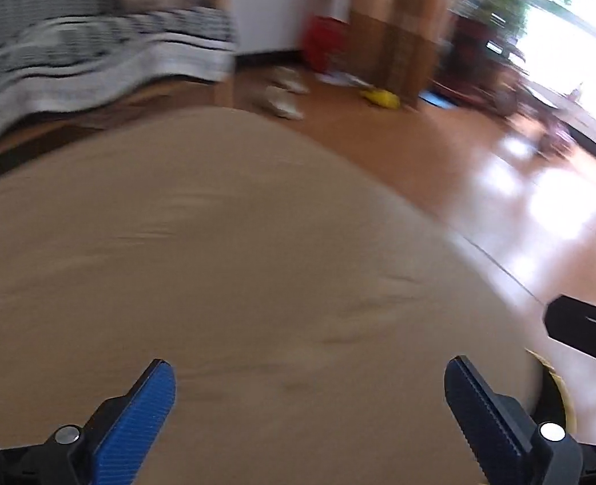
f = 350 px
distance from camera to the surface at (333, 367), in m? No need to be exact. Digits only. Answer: 0.21
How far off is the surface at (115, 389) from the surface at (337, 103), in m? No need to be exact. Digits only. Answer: 1.69
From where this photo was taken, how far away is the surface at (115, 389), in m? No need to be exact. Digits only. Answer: 0.18
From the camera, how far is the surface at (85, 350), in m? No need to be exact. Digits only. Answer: 0.20
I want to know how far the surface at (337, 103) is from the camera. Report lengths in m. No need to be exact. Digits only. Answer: 1.65
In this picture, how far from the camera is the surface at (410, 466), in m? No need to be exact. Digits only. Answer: 0.17
